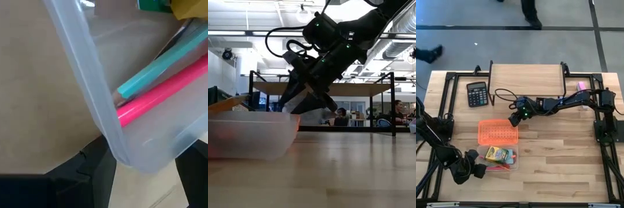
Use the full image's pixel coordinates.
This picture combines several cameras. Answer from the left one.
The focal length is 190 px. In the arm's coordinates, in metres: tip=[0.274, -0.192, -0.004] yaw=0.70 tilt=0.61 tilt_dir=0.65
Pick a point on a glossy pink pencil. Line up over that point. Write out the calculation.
Glossy pink pencil: at (188, 73)
Spot straight below the gripper: (148, 138)
Error right in the image ≈ 0.022 m
Error up in the image ≈ 0.036 m
Image right, in the arm's axes = (cos(yaw), sin(yaw)) = (cos(0.70), sin(0.70)) = (0.765, 0.644)
Image up, in the arm's axes = (-sin(yaw), cos(yaw)) = (-0.644, 0.765)
Move = error right * image right + error up * image up = 0.022 * (0.765, 0.644) + 0.036 * (-0.644, 0.765) = (-0.006, 0.042) m
New position = tip + move = (0.274, -0.192) + (-0.006, 0.042) = (0.268, -0.150) m
Length of the move = sqrt((-0.006)^2 + 0.042^2) = 0.042 m
Lined up to begin with (within 0.02 m)? 0.042 >= 0.02, so no
